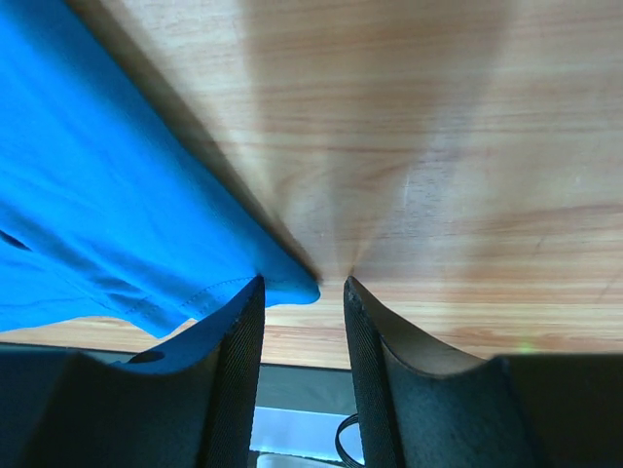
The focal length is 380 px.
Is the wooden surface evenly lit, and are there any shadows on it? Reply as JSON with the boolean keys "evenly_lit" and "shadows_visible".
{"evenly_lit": false, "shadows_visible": true}

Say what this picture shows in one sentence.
A piece of blue fabric lies on a light wooden surface, with two dark gripper fingers reaching in from the bottom of the view.

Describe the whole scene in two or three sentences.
A bright blue cloth with visible stitching is spread over the left side of a pale, wood-grained surface, while the right side of the surface is bare. The two black fingers of a gripper point in from the bottom, with their tips near a corner of the cloth. Between the fingers, past the edge of the wood, there is a grey strip, a pale area and a thin dark loop.

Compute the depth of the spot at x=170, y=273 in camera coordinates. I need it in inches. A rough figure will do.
That's 6 inches.

